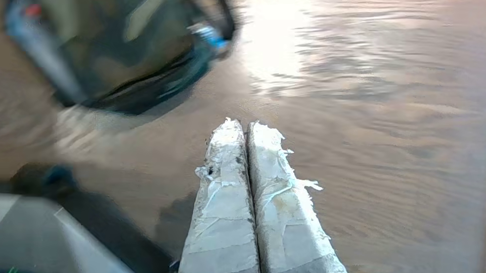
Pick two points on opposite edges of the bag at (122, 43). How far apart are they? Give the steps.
Real span ≈ 33.3 cm
Edge pixels: (15, 43), (227, 43)
Span in the image = 227 - 15 = 212 px
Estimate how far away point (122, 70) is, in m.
0.443
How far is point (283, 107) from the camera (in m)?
0.591
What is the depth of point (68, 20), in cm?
43.3
